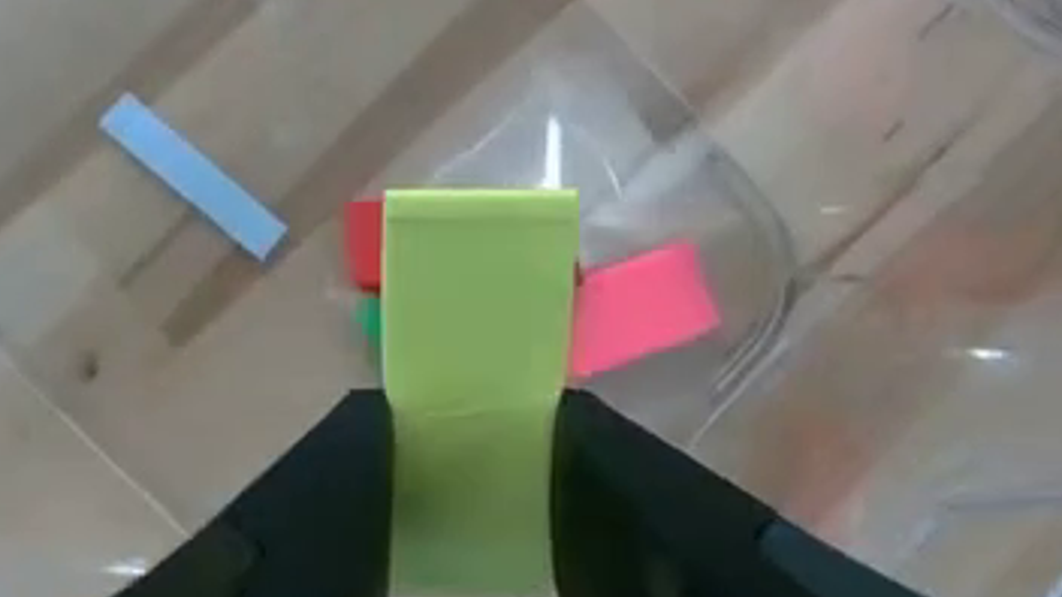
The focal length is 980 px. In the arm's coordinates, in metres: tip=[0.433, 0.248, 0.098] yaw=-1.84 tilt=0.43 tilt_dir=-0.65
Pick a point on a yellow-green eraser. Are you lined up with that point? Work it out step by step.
Yellow-green eraser: at (475, 372)
Going straight down, the gripper lands at: (483, 441)
Error right in the image ≈ -0.004 m
Error up in the image ≈ 0.008 m
Image right, in the arm's axes = (cos(yaw), sin(yaw)) = (cos(-1.84), sin(-1.84)) = (-0.266, -0.964)
Image up, in the arm's axes = (-sin(yaw), cos(yaw)) = (0.964, -0.266)
Move = error right · image right + error up · image up = -0.004 · (-0.266, -0.964) + 0.008 · (0.964, -0.266) = (0.009, 0.002) m
Goal = tip + move = (0.433, 0.248) + (0.009, 0.002) = (0.442, 0.250) m
Length of the move = √(0.009² + 0.002²) = 0.009 m
Lined up (within 0.02 m)? 0.009 < 0.02, so yes
